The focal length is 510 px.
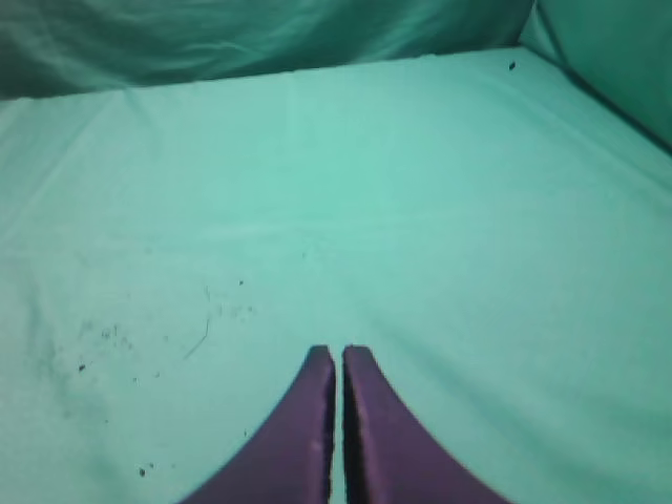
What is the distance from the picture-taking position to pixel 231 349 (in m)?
0.304

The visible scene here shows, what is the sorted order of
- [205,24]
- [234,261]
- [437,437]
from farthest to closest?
[205,24], [234,261], [437,437]

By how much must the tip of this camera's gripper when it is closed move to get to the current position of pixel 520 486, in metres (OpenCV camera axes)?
(0.080, 0.084, 0.104)

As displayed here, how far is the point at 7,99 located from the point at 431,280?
70.5cm

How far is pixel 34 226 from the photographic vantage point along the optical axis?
0.437m

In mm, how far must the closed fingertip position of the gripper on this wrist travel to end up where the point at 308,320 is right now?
198

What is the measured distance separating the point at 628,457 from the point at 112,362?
0.272 metres

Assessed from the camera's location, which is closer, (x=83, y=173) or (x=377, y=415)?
(x=377, y=415)

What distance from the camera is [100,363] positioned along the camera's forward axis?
30.5 centimetres

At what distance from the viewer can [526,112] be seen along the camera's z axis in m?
0.509

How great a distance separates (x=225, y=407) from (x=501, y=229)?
0.222 meters

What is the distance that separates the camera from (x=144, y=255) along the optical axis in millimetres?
387

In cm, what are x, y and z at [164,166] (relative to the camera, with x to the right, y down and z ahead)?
(-16.8, -6.4, 50.0)

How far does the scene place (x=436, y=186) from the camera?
0.423 meters

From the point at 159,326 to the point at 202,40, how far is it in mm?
483

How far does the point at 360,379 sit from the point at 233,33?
666mm

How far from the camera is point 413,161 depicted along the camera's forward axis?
459 millimetres

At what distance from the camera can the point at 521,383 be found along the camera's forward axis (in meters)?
0.266

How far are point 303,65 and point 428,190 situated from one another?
0.361m

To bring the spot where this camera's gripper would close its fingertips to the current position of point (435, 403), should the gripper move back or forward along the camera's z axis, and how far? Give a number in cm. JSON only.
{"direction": "forward", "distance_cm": 14.0}

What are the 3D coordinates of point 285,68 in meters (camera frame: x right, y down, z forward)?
(-0.073, -0.224, 0.703)

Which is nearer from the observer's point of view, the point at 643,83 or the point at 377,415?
the point at 377,415

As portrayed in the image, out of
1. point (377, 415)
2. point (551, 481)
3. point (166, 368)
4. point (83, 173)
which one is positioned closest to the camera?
point (377, 415)

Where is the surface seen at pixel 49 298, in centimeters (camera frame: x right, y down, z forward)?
(-19.9, 4.5, 35.8)

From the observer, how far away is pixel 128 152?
0.533 meters

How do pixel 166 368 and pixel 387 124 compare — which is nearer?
pixel 166 368

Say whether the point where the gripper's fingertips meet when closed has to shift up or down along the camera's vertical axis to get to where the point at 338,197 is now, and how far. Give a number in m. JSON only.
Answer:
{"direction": "up", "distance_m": 0.054}
